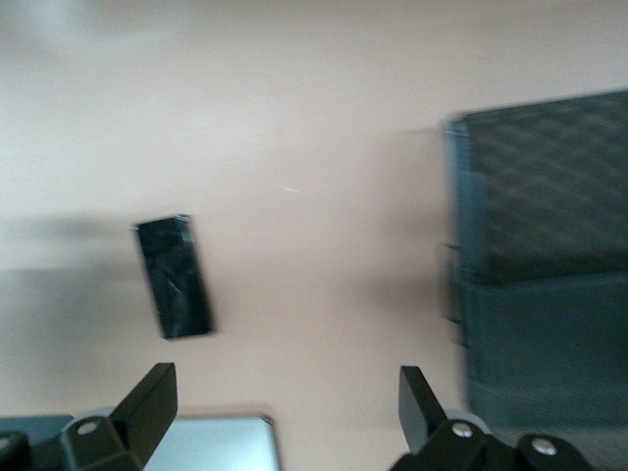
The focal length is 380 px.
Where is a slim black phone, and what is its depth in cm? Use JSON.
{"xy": [174, 278], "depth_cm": 48.5}
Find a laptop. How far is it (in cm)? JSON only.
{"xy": [221, 444], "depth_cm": 51.6}
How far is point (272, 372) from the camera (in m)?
0.49
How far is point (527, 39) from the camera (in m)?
0.38
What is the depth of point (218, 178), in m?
0.46
